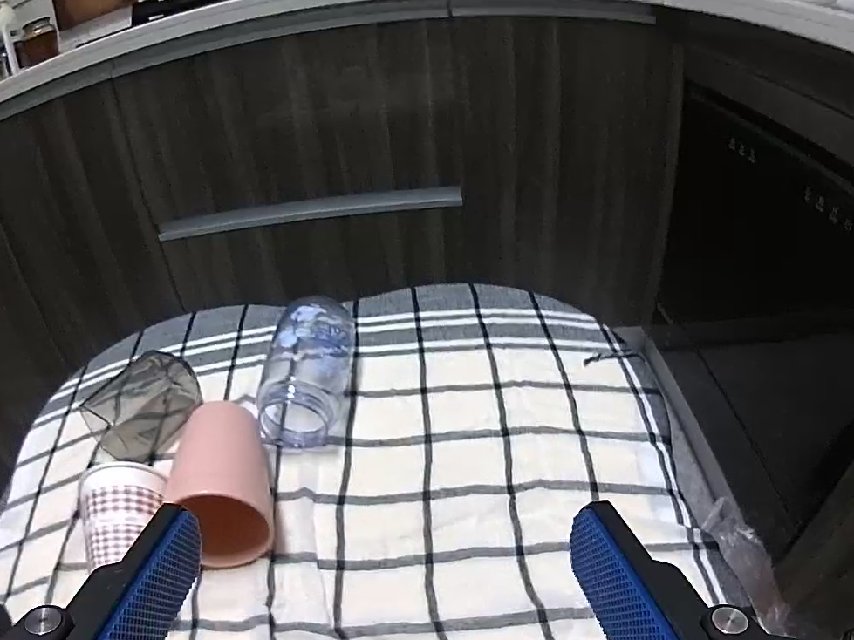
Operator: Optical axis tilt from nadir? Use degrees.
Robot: 56°
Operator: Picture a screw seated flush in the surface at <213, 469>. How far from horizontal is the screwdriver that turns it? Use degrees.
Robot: 73°
